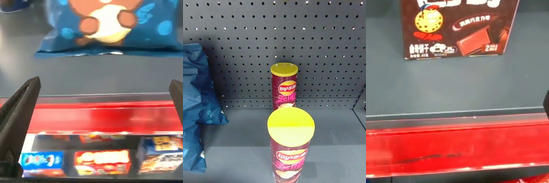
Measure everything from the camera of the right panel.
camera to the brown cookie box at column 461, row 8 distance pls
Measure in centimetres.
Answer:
19.2 centimetres
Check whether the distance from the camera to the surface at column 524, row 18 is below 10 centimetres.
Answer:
No
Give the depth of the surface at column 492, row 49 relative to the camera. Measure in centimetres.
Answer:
22.6 centimetres
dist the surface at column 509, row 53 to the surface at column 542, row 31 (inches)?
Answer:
2.0 inches
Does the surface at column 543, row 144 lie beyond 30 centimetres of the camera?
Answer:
No
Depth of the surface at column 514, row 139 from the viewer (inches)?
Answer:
7.7 inches
